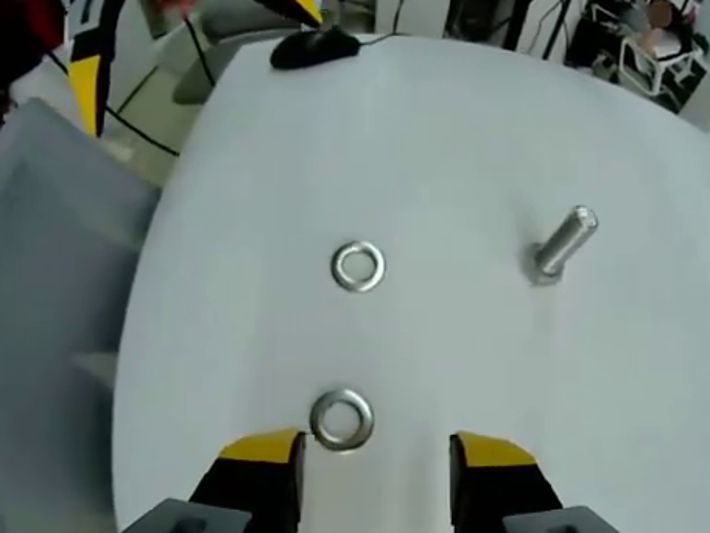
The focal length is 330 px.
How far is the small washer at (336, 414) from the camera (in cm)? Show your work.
Real span ≈ 3.5 cm
Endpoints: (319, 398), (364, 442)
Span in the image = √((364 − 319)² + (442 − 398)²) = 63 px
Depth = focal length × real span ÷ span in the image = 330 × 3.5 ÷ 63 = 18.3 cm
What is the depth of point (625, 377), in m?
0.18
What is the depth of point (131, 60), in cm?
138.8
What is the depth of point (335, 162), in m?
0.25
